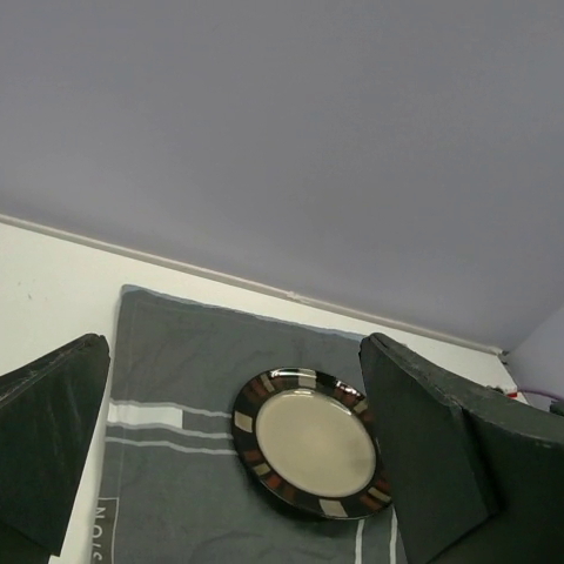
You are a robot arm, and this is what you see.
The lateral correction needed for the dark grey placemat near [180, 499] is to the left.
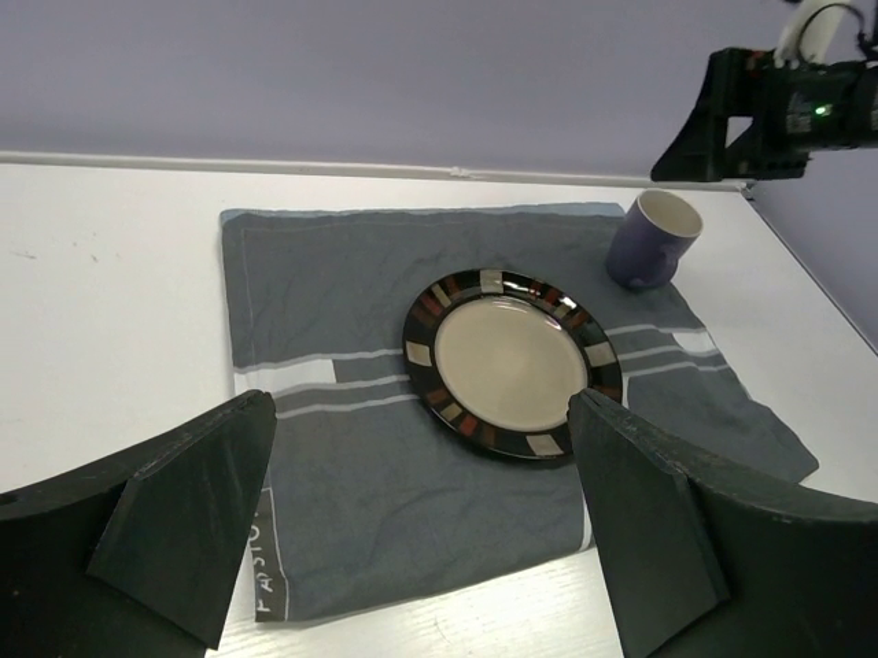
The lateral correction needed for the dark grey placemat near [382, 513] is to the left.
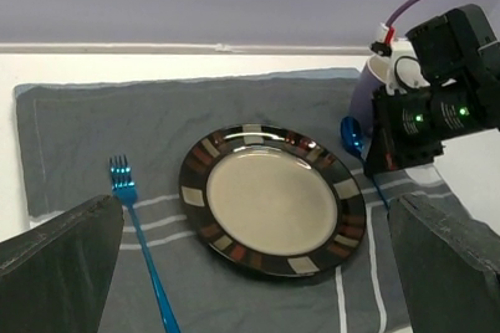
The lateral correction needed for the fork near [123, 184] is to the left.
